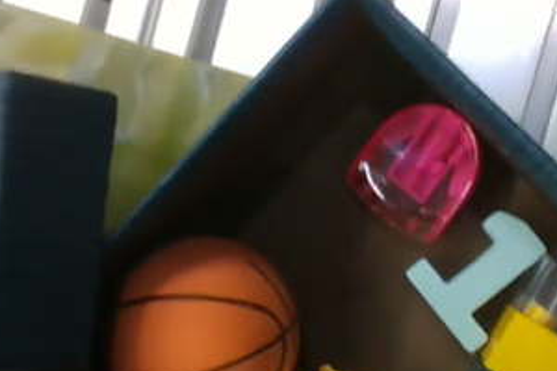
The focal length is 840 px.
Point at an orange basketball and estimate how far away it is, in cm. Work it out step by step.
Location: (205, 340)
Opposite edges: (117, 325), (298, 351)
Apparent size = sqrt((298 - 117)^2 + (351 - 325)^2) = 183 px
True size: about 5.2 cm
Distance = focal length * true size / apparent size = 840 * 5.2 / 183 = 23.9 cm
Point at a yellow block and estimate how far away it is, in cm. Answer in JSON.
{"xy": [531, 357], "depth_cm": 25.3}
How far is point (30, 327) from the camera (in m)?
0.207
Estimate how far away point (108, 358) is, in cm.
24.0
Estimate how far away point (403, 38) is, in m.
0.225
